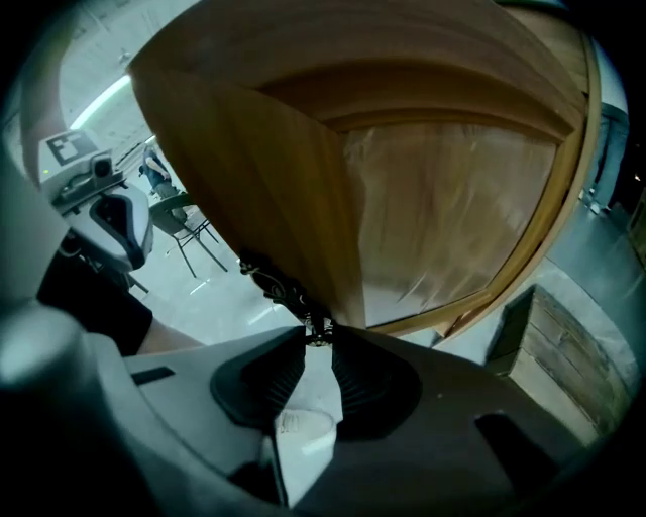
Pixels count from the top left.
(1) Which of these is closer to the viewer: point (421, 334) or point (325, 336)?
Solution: point (325, 336)
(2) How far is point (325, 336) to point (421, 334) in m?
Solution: 0.558
